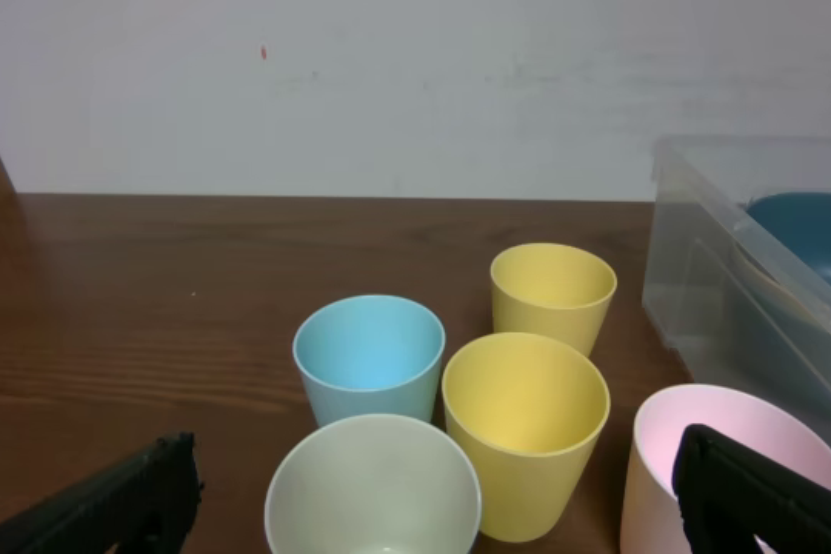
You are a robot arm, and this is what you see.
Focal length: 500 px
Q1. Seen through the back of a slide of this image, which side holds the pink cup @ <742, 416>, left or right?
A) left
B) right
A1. A

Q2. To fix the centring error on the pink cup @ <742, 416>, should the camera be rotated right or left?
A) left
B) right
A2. B

